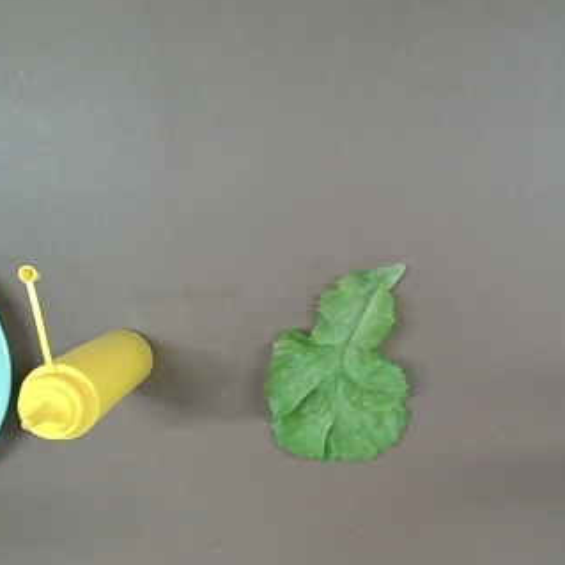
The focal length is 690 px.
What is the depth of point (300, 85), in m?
0.507
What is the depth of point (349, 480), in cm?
57.4
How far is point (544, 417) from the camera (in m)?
0.567
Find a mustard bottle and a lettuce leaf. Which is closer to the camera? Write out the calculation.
Mustard bottle: pixel (85, 385), depth: about 41.2 cm
Lettuce leaf: pixel (340, 374), depth: about 54.3 cm
Compare the depths: 41.2 < 54.3
Closer to the camera: mustard bottle
